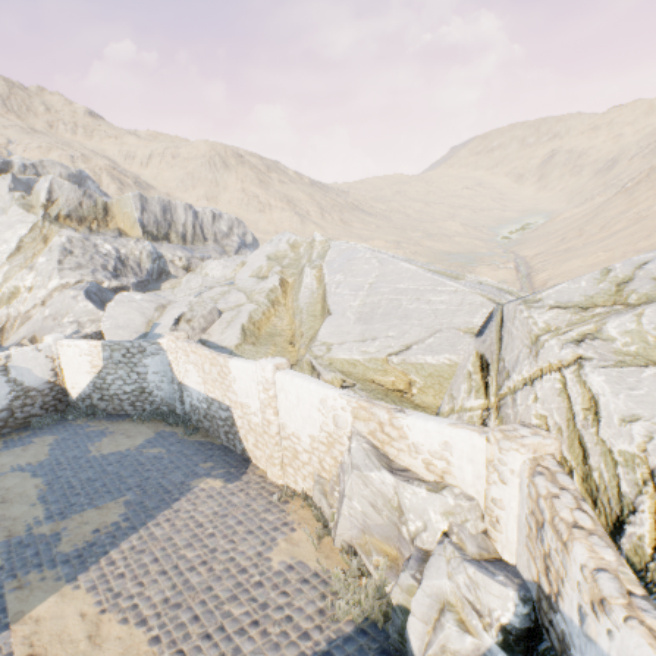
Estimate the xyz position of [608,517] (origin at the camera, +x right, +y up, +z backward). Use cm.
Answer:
(340, -235, -601)

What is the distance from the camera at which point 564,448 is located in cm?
716

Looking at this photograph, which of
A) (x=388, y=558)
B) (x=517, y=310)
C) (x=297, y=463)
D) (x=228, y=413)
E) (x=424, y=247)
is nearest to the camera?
(x=388, y=558)

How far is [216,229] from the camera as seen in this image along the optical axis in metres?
43.8

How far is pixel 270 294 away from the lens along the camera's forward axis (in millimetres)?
20729

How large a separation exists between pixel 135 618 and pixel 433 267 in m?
16.1

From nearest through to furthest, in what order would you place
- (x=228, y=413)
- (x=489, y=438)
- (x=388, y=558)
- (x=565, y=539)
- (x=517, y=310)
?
1. (x=565, y=539)
2. (x=489, y=438)
3. (x=388, y=558)
4. (x=517, y=310)
5. (x=228, y=413)

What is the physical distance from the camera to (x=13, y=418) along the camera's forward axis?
16.7m

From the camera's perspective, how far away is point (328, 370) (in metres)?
13.0

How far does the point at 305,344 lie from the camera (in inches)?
643

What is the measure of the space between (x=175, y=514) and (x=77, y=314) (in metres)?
16.0

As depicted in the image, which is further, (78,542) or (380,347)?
(380,347)

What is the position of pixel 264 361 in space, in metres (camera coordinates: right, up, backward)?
(-1.62, -0.87, -11.55)

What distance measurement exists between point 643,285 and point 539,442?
4.31 m

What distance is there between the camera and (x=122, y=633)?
7.16 metres

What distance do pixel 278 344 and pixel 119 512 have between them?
872 centimetres

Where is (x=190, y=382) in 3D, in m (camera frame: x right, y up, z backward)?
(-4.87, -1.93, -15.87)

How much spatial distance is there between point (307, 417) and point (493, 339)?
13.9ft

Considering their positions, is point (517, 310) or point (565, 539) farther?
point (517, 310)

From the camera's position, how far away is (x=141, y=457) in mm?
13840

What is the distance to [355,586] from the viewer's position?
311 inches

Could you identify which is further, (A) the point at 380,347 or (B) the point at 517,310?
(A) the point at 380,347

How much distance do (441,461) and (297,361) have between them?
8.31 metres
